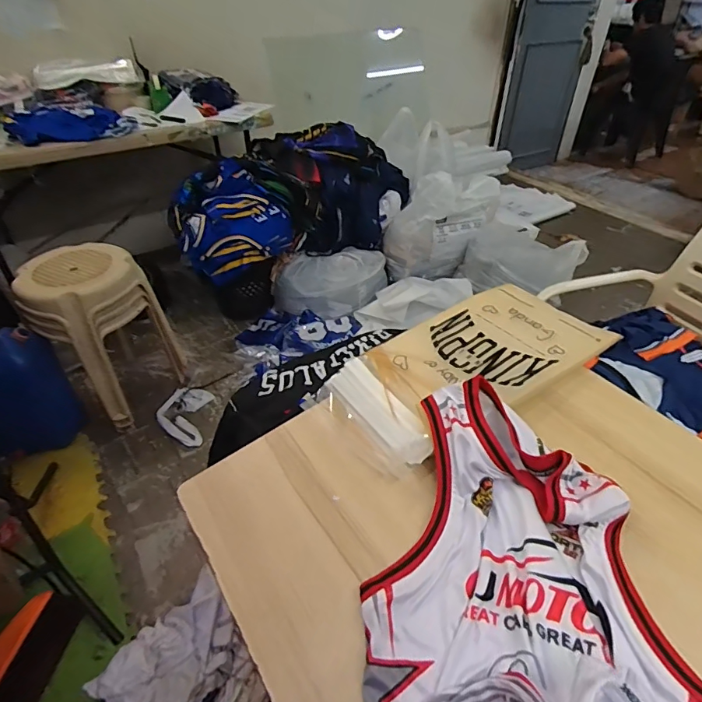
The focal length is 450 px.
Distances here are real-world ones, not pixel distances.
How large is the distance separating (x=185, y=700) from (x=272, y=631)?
0.666 meters

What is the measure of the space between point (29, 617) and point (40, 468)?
1.728ft

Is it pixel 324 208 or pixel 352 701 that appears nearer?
pixel 352 701

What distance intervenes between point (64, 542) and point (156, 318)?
68.9 cm

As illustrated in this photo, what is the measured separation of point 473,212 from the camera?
1905 millimetres

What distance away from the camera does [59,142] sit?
5.197ft

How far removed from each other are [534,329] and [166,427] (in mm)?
1277

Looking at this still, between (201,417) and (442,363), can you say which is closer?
(442,363)

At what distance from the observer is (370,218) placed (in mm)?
1976

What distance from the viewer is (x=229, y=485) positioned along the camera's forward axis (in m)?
0.606

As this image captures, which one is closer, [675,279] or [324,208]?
[675,279]

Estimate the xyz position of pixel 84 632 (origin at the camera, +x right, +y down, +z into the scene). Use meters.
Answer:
(-0.617, 0.652, 1.046)

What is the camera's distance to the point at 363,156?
1857mm

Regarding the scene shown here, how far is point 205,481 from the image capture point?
0.610m

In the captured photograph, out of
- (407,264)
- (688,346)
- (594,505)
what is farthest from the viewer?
(407,264)

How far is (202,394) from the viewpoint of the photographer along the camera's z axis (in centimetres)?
163.1

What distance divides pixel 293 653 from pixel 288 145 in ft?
5.906

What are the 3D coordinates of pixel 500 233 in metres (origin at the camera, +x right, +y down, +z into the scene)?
(0.624, -0.490, 1.889)

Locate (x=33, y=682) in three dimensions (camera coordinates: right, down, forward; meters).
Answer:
(-0.674, 0.703, 0.957)

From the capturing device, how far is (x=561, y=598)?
0.467 m

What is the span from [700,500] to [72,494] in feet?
4.842

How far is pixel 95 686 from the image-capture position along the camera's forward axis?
3.123ft

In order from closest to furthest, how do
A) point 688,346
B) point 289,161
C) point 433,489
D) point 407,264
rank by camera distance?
1. point 433,489
2. point 688,346
3. point 289,161
4. point 407,264
